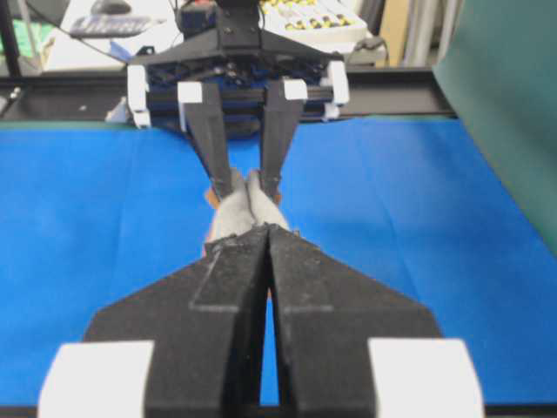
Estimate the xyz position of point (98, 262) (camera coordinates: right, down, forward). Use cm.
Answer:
(-17.0, 4.4, 54.6)

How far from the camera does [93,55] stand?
106.0cm

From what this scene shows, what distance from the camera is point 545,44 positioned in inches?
24.34

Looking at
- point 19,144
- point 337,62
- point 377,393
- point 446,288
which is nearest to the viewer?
point 377,393

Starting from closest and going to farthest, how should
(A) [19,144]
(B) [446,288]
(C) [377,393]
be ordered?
(C) [377,393]
(B) [446,288]
(A) [19,144]

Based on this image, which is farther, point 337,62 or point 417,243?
point 417,243

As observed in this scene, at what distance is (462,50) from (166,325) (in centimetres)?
84.4

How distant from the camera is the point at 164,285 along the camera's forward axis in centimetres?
9.3

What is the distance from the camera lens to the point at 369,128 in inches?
30.69

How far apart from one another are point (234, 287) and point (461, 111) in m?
0.781

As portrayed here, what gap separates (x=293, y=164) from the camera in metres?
0.699

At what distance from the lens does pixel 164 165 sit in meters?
0.689

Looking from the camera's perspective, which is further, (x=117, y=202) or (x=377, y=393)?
(x=117, y=202)

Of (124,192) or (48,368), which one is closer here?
(48,368)

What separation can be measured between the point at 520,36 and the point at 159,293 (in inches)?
27.35

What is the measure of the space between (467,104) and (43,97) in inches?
24.37

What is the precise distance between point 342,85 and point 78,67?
745mm

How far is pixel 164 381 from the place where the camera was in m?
0.065

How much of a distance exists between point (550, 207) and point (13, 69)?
2.588 ft

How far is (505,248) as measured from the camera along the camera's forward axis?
0.578 metres

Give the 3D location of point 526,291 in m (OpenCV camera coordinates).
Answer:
(0.235, 0.069, 0.529)

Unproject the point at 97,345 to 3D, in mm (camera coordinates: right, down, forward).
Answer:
(-22, 16, 71)

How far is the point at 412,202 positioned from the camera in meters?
0.640
